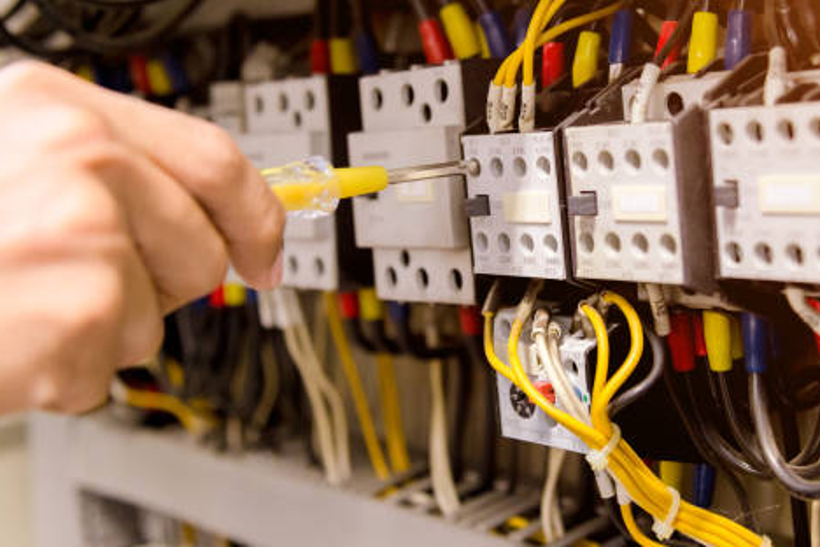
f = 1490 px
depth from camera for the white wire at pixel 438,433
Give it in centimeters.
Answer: About 62.5cm from the camera.
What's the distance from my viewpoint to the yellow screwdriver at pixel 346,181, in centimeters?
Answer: Close to 45.5cm.
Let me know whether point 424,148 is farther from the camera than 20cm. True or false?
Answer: true
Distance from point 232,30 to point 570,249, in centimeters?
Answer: About 26.7cm apart.
